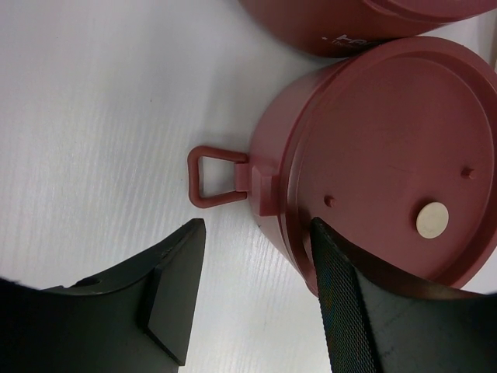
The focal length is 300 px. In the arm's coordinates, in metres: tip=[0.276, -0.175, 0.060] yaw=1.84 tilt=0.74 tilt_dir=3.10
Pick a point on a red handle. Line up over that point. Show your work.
Red handle: pixel (204, 202)
Going straight down, the gripper lands at: (234, 204)
Error right in the picture ≈ -0.019 m
Error up in the picture ≈ 0.002 m
Picture right, in the arm's axes = (cos(yaw), sin(yaw)) = (cos(1.84), sin(1.84)) = (-0.266, 0.964)
Picture up, in the arm's axes = (-sin(yaw), cos(yaw)) = (-0.964, -0.266)
Move = error right · picture right + error up · picture up = -0.019 · (-0.266, 0.964) + 0.002 · (-0.964, -0.266) = (0.003, -0.019) m
Goal = tip + move = (0.276, -0.175) + (0.003, -0.019) = (0.279, -0.194) m
Length of the move = √(0.003² + (-0.019)²) = 0.019 m
Already lined up (within 0.02 m)? 0.019 < 0.02, so yes
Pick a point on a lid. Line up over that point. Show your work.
Lid: pixel (390, 157)
Going straight down, the gripper lands at: (234, 204)
Error right in the picture ≈ 0.070 m
Error up in the picture ≈ 0.032 m
Picture right, in the arm's axes = (cos(yaw), sin(yaw)) = (cos(1.84), sin(1.84)) = (-0.266, 0.964)
Picture up, in the arm's axes = (-sin(yaw), cos(yaw)) = (-0.964, -0.266)
Move = error right · picture right + error up · picture up = 0.070 · (-0.266, 0.964) + 0.032 · (-0.964, -0.266) = (-0.049, 0.059) m
Goal = tip + move = (0.276, -0.175) + (-0.049, 0.059) = (0.227, -0.116) m
Length of the move = √((-0.049)² + 0.059²) = 0.077 m
Already lined up (within 0.02 m)? 0.077 ≥ 0.02, so no
